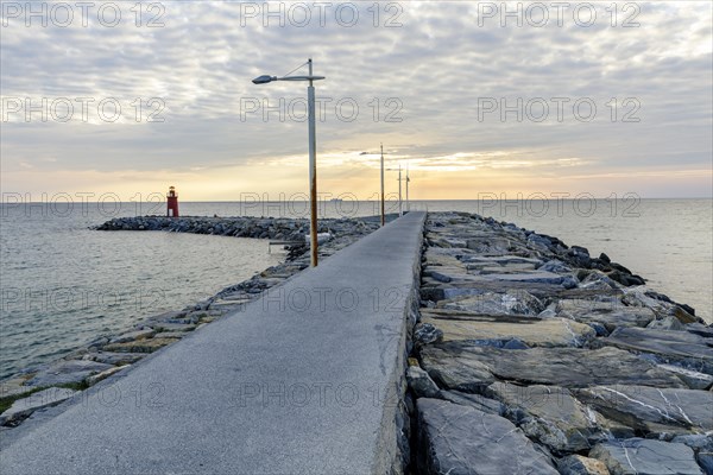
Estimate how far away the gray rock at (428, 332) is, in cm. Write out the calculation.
Opposite edges: (413, 334), (442, 334)
Physical size ≈ 29.6 cm
Apparent size = 442 - 413 = 29 px
Focal length ≈ 540 px
Depth = focal length × physical size / apparent size = 540 × 29.6 / 29 = 551.2 cm
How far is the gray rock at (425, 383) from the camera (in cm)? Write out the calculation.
Opposite edges: (409, 366), (434, 397)
Physical size ≈ 31.2 cm
Apparent size = √((434 - 409)² + (397 - 366)²) = 40 px
Depth = focal length × physical size / apparent size = 540 × 31.2 / 40 = 421.2 cm
